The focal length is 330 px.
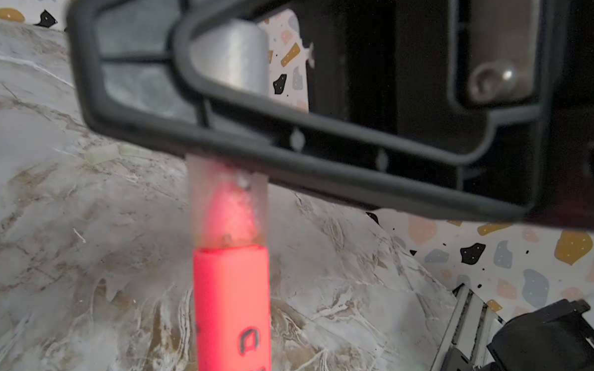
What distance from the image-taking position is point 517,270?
620mm

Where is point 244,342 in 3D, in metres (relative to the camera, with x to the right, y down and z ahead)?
(-0.010, 0.028, 0.060)

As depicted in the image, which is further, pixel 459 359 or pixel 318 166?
pixel 459 359

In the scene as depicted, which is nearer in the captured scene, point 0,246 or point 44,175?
point 0,246

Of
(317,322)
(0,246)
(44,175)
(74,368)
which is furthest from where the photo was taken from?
(317,322)

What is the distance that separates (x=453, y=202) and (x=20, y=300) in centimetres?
26.7

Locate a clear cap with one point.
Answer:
(229, 195)

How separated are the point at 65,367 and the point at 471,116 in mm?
247

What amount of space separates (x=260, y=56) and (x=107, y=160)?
0.361m

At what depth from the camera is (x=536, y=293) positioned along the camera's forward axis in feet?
2.003

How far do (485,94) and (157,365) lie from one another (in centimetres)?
24.5

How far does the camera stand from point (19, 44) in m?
0.436

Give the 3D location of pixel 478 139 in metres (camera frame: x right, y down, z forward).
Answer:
(0.034, -0.007, 0.073)

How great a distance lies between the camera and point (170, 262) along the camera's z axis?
0.989 ft

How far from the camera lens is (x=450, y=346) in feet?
1.537

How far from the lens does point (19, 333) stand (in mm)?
184

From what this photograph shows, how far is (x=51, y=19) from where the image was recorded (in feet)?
1.820

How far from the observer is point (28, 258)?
22.6 cm
